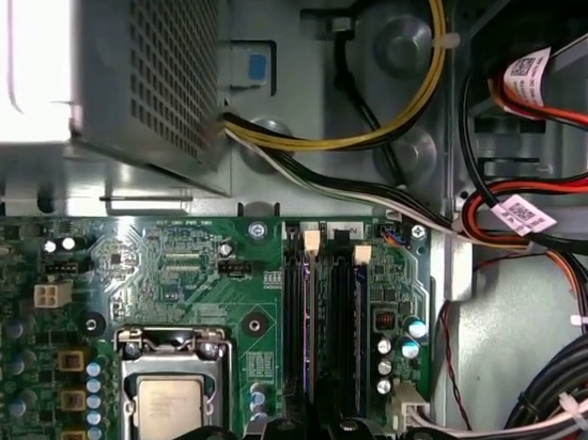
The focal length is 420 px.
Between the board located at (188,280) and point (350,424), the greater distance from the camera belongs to the board located at (188,280).
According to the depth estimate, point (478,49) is 19 centimeters from the camera.
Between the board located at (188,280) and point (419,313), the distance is 11 centimeters.
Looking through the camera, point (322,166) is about 20 centimeters away.
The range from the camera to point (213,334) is 19 centimeters.
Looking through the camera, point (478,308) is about 21 centimeters away.
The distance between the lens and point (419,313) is 19 centimeters.
